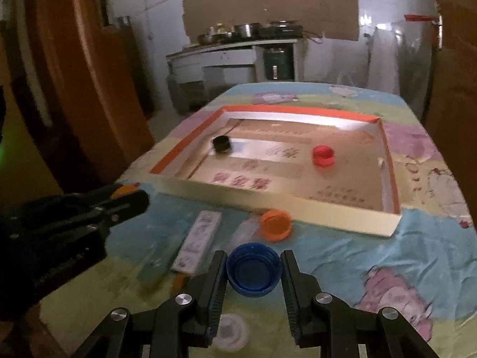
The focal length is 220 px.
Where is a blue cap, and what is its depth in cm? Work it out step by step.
Pixel: (254, 272)
Edges: (254, 242), (254, 297)
Size in the image = 297 − 242 = 55 px
Physical size ≈ 3.0 cm
Distance = focal length × physical size ÷ size in the image = 220 × 3.0 ÷ 55 = 12.0 cm
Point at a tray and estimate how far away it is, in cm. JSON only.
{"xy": [348, 222], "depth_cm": 19.5}
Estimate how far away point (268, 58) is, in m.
1.54
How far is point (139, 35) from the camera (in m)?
1.89
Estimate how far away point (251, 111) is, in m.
0.40
